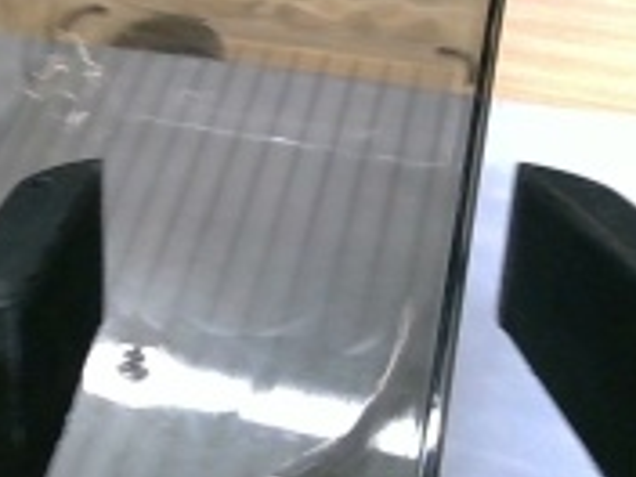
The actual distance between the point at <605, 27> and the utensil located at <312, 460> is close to 7 inches.
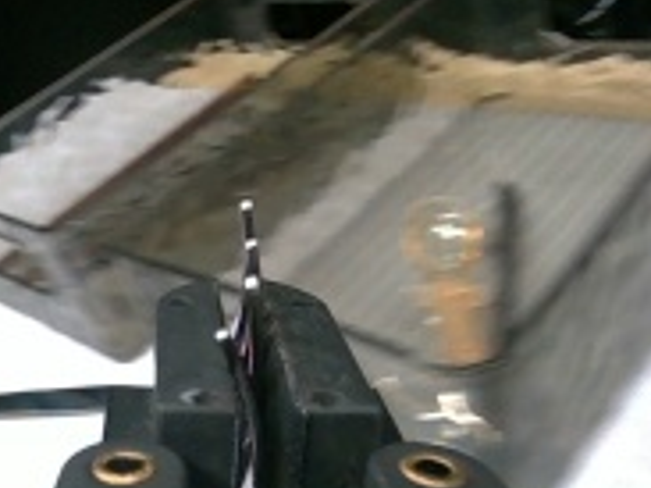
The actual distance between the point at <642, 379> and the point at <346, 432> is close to 9 inches.
